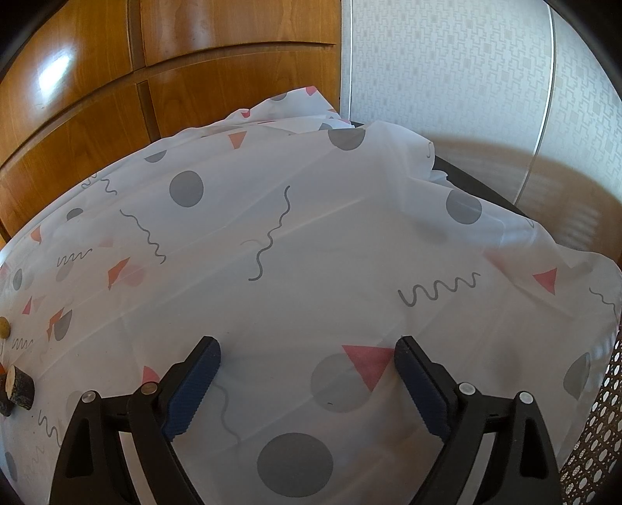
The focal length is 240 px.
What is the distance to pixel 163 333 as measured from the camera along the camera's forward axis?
0.118 meters

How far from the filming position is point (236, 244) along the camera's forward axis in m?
0.160

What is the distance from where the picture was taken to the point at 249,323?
123mm

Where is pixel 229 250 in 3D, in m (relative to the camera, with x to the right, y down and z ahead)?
(-0.052, -0.013, 0.157)

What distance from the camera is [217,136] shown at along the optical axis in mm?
248

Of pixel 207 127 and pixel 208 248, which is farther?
pixel 207 127

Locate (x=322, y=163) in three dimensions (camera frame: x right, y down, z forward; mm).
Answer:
(13, -82, 171)

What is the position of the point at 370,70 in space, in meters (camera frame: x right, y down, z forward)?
(0.126, -0.389, 0.331)

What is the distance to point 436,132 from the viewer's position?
0.301m

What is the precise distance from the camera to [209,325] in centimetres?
12.2

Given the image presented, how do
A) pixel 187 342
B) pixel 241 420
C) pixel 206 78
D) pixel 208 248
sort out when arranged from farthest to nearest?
pixel 206 78 > pixel 208 248 > pixel 187 342 > pixel 241 420

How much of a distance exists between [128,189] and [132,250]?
0.102m

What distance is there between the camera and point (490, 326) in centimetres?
11.1

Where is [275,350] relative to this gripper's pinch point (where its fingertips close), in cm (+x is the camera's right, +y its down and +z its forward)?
(-1.6, 0.3, -1.6)

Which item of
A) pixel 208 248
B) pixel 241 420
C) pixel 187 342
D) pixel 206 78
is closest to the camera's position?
pixel 241 420

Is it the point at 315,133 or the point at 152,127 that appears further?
the point at 152,127

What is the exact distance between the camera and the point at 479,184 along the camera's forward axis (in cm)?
24.4

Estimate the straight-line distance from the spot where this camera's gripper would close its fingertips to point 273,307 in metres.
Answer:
0.025

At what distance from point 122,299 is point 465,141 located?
17.83 inches

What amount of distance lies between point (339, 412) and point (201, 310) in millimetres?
92

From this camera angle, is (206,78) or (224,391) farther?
(206,78)

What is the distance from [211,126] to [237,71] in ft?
0.389

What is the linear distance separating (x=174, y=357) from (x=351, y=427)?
0.313 ft

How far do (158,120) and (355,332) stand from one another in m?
0.414

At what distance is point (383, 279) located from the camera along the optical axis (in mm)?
139

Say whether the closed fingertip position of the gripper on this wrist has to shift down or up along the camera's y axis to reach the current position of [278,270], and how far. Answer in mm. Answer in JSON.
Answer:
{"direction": "up", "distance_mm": 37}

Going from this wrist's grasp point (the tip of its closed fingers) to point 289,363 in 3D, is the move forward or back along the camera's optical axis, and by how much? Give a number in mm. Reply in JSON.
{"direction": "back", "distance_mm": 20}
